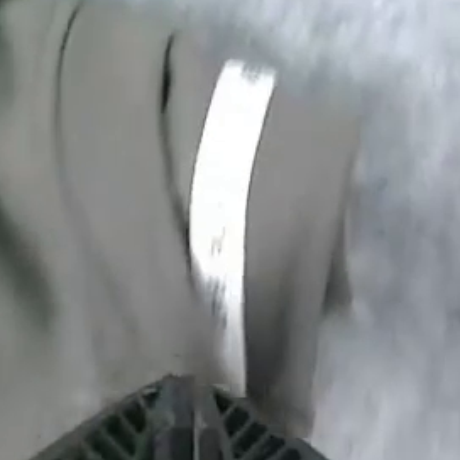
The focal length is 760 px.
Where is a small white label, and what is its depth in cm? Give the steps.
Pixel: (232, 132)
Edges: (189, 222), (246, 228)
Span in pixels = √((246 − 189)² + (228 − 222)²) = 57 px
Physical span ≈ 1.2 cm
Depth = focal length × physical span ÷ span in pixels = 760 × 1.2 ÷ 57 = 16.0 cm
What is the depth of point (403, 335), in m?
0.182
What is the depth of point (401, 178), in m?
0.176
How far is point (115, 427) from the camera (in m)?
0.121
